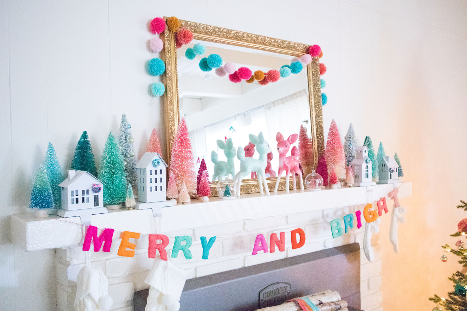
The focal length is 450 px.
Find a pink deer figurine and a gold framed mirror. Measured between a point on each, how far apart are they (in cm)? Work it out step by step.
Pink deer figurine: pixel (288, 161), depth ≈ 197.0 cm
Gold framed mirror: pixel (239, 54), depth ≈ 202.2 cm
Gap across the image ≈ 52.2 cm
Depth gap = 202.2 - 197.0 = 5.2 cm
Total distance = sqrt(gap across the image^2 + depth gap^2) = sqrt(52.2^2 + 5.2^2) = 52.5 cm
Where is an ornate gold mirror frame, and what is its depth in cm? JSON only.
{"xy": [247, 43], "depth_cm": 204.2}
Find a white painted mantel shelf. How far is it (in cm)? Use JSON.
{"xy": [187, 215], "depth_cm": 169.4}
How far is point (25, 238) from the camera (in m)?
1.450
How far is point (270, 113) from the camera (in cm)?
205.9
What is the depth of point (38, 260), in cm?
163.4
